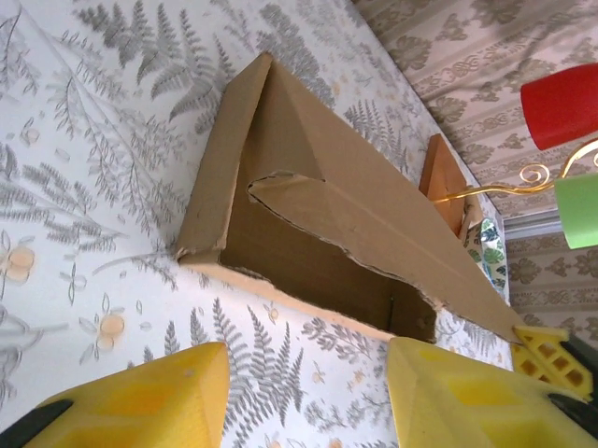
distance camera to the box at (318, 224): 16.2 centimetres
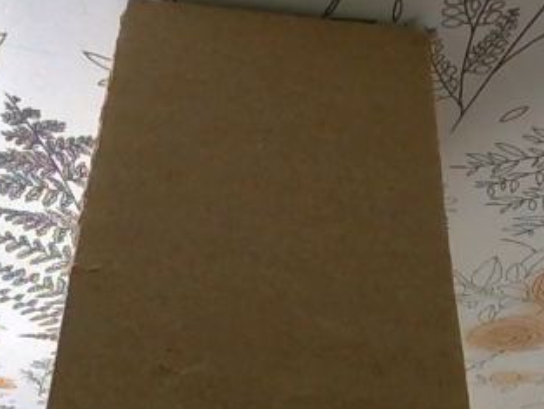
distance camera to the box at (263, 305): 8.5 centimetres
